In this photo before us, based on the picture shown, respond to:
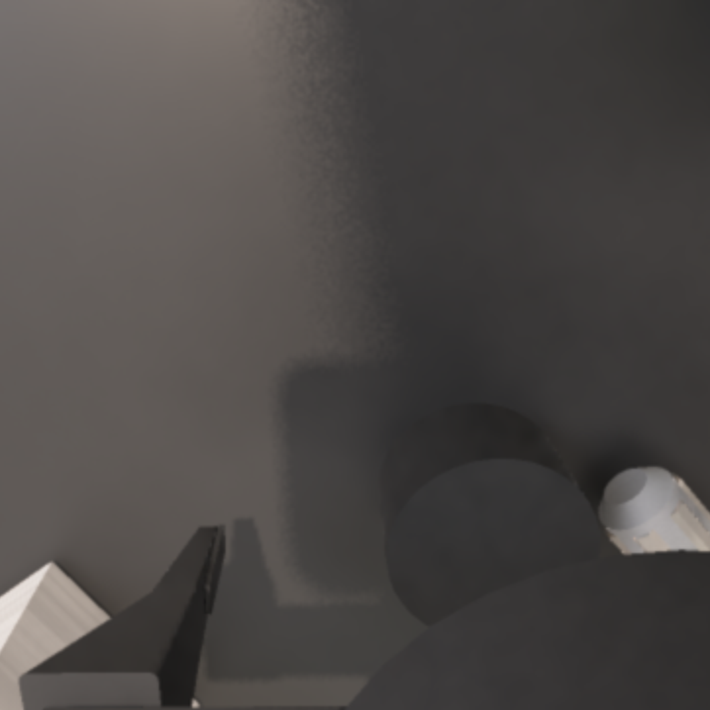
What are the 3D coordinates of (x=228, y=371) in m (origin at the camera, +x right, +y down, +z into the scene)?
(-0.022, 0.003, 0.132)

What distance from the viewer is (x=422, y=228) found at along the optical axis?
126mm

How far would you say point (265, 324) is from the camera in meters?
0.130

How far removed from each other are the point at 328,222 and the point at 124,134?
0.111 ft

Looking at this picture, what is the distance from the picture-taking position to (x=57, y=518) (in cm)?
14.0

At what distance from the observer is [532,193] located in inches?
4.90

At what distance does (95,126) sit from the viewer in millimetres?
119

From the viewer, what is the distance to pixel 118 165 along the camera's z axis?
121 mm

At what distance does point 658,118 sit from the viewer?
12.2 cm

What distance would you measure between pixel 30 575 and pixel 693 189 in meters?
0.135

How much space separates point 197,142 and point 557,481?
75 mm

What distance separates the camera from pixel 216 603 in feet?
0.484

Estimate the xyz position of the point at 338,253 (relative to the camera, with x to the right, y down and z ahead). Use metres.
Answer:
(-0.003, -0.016, 0.126)

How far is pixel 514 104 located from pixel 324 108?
29 mm

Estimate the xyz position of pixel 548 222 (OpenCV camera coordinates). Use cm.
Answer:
(3.1, -2.1, 12.6)

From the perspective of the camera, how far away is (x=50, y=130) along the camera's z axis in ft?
0.390
